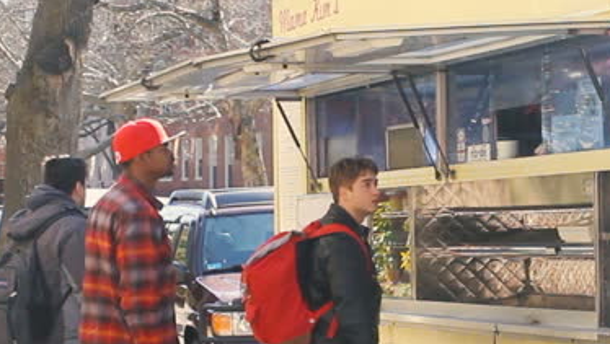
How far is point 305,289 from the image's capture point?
7.97 m

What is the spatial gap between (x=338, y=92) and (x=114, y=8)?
1536 cm

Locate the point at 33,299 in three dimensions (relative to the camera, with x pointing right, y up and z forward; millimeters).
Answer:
(-1335, -626, 8849)

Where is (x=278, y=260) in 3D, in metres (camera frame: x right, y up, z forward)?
(-0.12, -0.39, 7.95)

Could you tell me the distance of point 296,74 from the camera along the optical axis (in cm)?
896

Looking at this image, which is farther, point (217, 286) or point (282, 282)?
point (217, 286)

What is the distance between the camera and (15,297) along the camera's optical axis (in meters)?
8.86

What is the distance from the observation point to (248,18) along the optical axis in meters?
32.7

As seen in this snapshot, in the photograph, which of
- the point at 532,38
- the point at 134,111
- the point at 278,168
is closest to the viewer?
the point at 532,38

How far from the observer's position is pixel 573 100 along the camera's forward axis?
7.85 m

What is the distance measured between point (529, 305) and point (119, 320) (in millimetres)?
2189

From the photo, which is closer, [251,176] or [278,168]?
[278,168]

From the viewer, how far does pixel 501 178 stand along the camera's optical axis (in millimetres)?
8434

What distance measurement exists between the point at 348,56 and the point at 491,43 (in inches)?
29.0

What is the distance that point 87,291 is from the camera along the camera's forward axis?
7.08 meters

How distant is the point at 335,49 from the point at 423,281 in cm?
174

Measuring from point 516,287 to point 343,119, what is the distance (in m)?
2.20

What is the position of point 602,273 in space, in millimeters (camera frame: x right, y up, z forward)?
(1257, -426, 7535)

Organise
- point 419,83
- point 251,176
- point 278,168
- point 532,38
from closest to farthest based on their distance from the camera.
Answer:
point 532,38
point 419,83
point 278,168
point 251,176

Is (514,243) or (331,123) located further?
(331,123)

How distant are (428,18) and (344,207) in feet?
5.52

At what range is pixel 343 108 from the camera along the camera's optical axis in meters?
10.3

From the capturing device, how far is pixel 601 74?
764 centimetres
